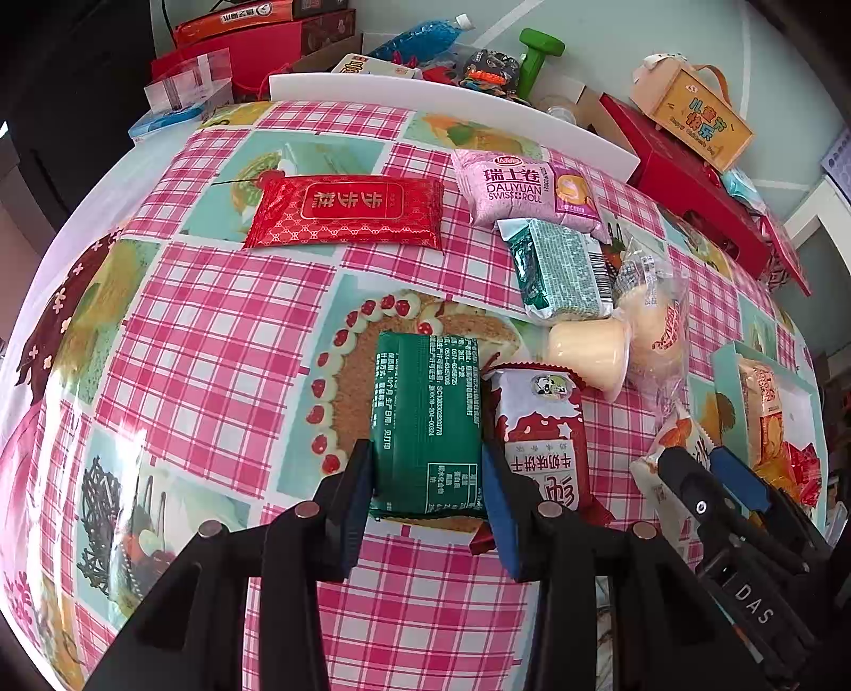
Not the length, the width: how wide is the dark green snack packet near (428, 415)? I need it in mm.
41 millimetres.
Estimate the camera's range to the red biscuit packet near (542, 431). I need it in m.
0.126 metres.
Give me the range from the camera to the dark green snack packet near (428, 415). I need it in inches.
4.6 inches.
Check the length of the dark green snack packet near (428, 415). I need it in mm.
71 millimetres.
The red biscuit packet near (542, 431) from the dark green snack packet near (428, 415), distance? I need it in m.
0.049 metres.
